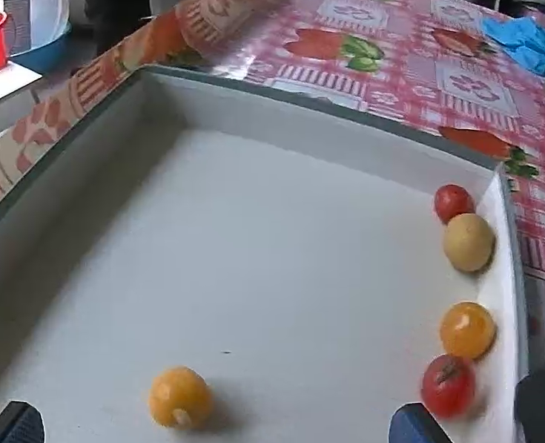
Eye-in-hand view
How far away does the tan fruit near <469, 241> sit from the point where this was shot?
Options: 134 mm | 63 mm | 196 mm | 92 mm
196 mm
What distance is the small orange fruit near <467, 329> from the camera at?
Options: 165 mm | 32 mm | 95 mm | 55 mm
165 mm
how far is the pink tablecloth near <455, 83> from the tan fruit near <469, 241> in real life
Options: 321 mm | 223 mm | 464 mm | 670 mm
223 mm
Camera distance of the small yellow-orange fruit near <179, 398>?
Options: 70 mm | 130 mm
130 mm
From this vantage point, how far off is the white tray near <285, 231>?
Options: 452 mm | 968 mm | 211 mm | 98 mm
211 mm
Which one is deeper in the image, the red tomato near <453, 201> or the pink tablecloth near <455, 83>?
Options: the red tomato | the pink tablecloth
the pink tablecloth
